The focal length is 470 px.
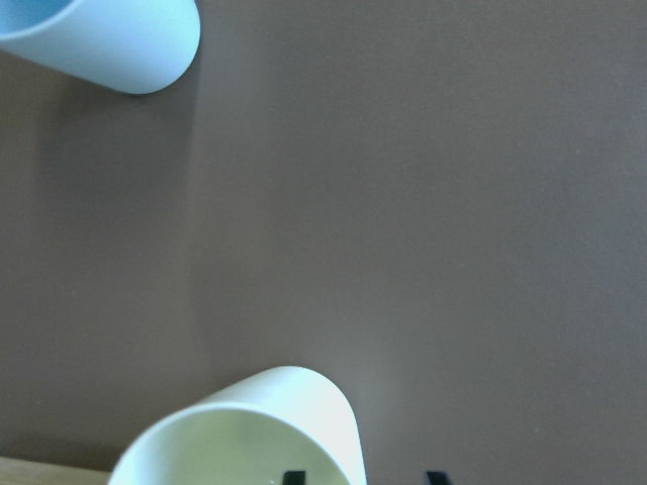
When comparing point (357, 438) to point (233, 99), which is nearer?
point (357, 438)

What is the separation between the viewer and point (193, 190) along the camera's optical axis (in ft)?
0.706

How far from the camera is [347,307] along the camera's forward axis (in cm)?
20.5

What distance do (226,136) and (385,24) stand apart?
8.6 centimetres

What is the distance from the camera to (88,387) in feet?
0.724

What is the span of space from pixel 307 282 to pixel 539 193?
10.5cm

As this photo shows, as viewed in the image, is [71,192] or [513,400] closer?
[513,400]

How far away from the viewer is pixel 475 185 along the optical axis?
19.8cm

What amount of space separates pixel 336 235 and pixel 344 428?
0.079 meters

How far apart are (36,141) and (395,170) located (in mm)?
173

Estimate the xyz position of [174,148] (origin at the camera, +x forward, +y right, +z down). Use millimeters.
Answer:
(217, -70, -43)

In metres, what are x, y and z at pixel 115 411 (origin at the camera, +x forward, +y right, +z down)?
(0.219, -0.098, 0.080)

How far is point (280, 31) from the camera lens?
0.692 feet

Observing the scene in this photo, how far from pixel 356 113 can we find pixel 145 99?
0.100m

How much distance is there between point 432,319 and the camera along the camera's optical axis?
0.200 meters

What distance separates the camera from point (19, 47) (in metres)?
0.142

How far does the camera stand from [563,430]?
19.2cm

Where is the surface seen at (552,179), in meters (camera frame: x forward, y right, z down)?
(0.194, 0.094, -0.026)

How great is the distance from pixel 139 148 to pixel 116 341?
0.299 ft

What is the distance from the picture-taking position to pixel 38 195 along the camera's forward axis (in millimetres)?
226
